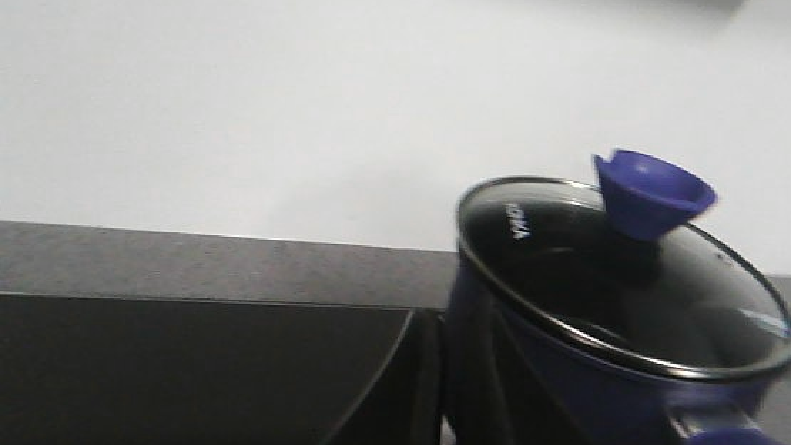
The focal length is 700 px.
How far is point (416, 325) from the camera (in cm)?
10.3
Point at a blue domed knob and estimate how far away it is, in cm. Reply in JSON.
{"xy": [650, 196], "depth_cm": 30.2}
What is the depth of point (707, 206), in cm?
31.1
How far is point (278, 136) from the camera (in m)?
0.546
